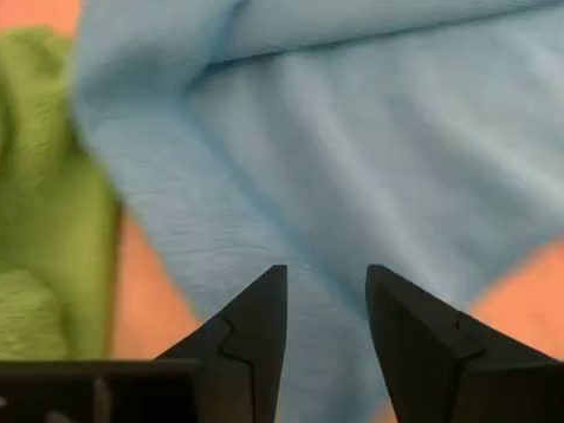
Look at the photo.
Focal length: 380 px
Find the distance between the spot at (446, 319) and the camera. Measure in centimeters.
7.1 cm
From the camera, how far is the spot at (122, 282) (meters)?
0.141 m
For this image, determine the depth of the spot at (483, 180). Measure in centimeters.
13.9 cm
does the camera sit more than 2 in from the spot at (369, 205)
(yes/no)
Yes
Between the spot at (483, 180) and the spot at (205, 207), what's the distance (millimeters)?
103 mm
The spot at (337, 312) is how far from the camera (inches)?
5.0 in
